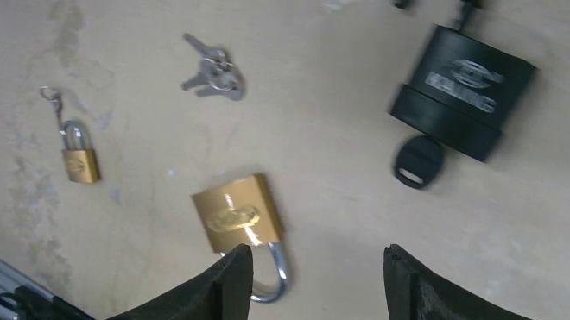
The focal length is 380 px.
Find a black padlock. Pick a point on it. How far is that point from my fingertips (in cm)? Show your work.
Where the fingertips would meet: at (318, 251), depth ≈ 15.0 cm
Black padlock: at (456, 101), depth ≈ 17.8 cm
Ahead = object depth - fingertip depth = 17.8 - 15.0 = 2.8 cm
Right of the fingertips ≈ 6.6 cm
Down from the fingertips ≈ -6.9 cm
Straight-line distance = √(ahead² + right² + down²) = √(2.8² + 6.6² + (-6.9)²) = 10.0 cm
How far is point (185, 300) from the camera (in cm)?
8.9
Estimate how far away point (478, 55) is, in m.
0.170
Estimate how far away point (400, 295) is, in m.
0.120
